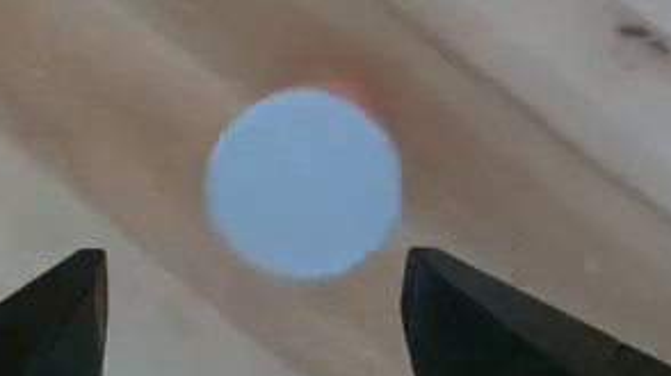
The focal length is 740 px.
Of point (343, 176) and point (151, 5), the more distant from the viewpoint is point (151, 5).
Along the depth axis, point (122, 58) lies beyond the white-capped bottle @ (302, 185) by 5.9 centimeters.
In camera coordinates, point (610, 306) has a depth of 17.1 centimeters.
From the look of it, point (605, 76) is 15.9 centimeters from the camera.
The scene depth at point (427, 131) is 16.4 centimeters.
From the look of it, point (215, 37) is 16.2 centimeters from the camera.
